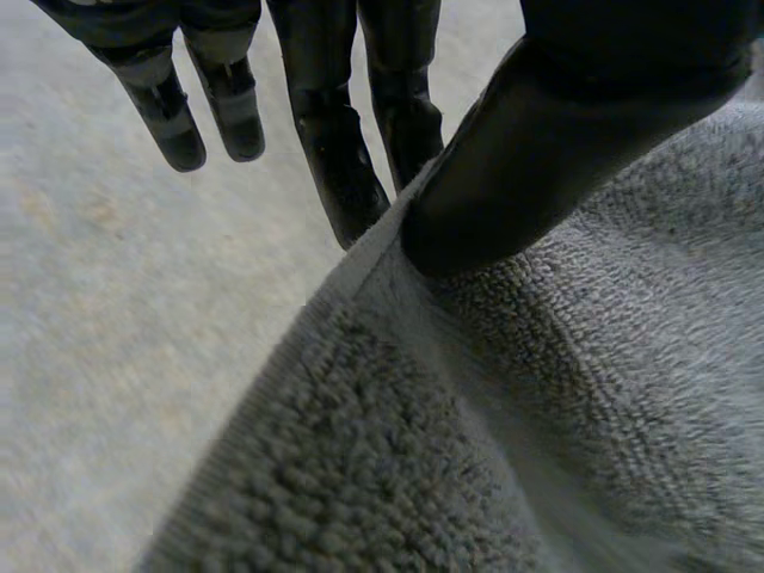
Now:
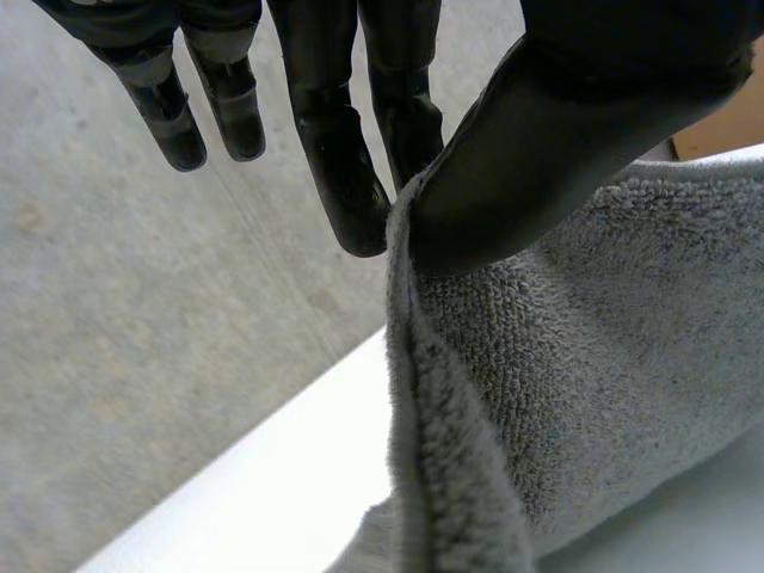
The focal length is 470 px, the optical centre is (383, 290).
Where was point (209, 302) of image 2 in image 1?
[281, 310]
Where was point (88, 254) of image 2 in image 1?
[158, 253]
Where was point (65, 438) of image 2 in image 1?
[125, 452]
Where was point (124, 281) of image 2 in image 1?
[194, 283]
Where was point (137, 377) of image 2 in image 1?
[203, 389]
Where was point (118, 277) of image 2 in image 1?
[188, 279]
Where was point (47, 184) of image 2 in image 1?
[119, 175]
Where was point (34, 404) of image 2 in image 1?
[96, 413]
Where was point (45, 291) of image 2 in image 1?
[113, 292]
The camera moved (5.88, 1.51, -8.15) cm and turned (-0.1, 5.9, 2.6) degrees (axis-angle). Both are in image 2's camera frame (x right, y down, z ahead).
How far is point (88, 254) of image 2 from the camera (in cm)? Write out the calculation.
Match in image 1: (158, 253)
Lens distortion: small
Without the rotation = (158, 253) rotated by (0.1, -5.9, -2.6) degrees = (94, 262)
Parallax in y = 262 - 254 = 8 px, too small to triangulate
Estimated depth ~ 62.0 cm
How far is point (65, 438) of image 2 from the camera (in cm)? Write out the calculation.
Match in image 1: (125, 452)
Lens distortion: small
Without the rotation = (125, 452) rotated by (0.1, -5.9, -2.6) degrees = (67, 475)
Parallax in y = 475 - 438 = 37 px
Pixels from centre = 475 - 290 = 185 px
Depth = (focal length * move down - pixels from centre * move ahead) / parallax = (470 * 1.51 - 185 * (-8.15)) / 37 = (709.7 - (-1507.75)) / 37 = 2217.45 / 37 = 59.9 cm
